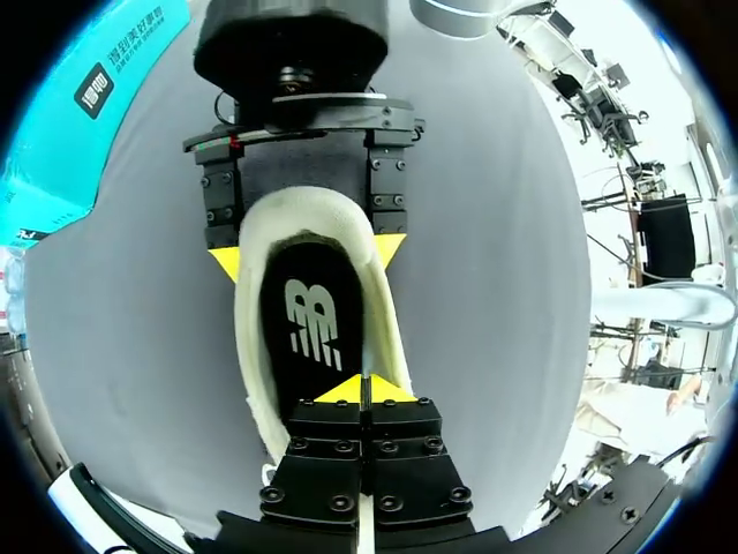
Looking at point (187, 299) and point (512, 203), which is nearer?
point (187, 299)

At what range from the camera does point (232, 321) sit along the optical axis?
16.3 cm

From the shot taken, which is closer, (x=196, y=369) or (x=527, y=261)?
(x=196, y=369)

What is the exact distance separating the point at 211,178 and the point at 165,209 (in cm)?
9.6

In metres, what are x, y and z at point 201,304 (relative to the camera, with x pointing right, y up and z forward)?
(-0.129, -0.016, 0.157)

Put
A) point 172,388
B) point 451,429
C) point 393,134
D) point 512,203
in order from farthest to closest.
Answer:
point 512,203 → point 451,429 → point 172,388 → point 393,134

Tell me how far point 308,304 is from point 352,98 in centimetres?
11.6

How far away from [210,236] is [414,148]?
188mm

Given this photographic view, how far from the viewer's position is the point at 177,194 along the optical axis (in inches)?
5.96

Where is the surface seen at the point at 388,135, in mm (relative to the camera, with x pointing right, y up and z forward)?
(11, 76, 109)

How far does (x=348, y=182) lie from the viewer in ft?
0.612

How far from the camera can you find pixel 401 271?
195 millimetres

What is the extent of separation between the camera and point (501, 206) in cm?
22.5

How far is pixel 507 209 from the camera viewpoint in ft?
0.747

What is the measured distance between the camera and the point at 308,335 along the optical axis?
0.143m

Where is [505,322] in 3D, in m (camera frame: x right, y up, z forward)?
(0.144, -0.041, 0.223)

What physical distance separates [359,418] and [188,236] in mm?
182

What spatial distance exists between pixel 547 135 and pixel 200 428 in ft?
1.957

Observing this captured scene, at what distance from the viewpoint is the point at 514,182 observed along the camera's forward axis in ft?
0.766

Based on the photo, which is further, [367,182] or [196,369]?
[196,369]

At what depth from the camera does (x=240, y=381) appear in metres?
0.163

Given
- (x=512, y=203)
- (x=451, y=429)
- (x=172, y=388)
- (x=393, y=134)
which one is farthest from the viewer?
(x=512, y=203)

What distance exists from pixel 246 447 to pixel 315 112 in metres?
0.250
